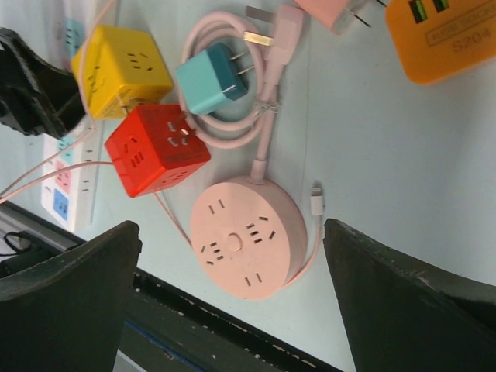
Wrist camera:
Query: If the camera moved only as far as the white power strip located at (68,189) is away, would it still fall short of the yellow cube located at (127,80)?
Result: No.
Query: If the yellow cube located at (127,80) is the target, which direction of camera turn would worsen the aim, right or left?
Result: Right.
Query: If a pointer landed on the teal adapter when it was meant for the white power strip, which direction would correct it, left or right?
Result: Left.
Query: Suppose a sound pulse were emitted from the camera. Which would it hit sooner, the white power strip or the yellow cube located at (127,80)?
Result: The yellow cube.
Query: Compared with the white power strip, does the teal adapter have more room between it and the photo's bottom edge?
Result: Yes.
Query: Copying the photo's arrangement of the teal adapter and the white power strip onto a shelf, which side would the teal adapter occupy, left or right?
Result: Right.
